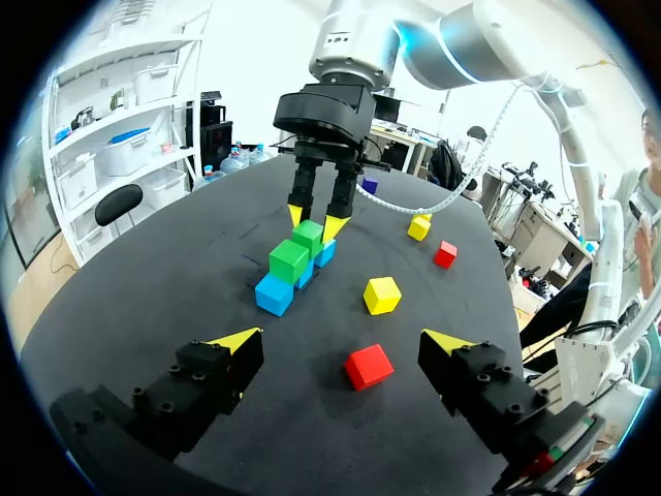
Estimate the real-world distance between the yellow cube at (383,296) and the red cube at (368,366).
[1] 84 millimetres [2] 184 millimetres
1
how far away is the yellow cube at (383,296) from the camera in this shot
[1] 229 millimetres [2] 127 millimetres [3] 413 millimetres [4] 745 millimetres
1
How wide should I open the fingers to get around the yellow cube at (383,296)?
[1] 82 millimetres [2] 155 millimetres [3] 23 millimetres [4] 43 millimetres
4
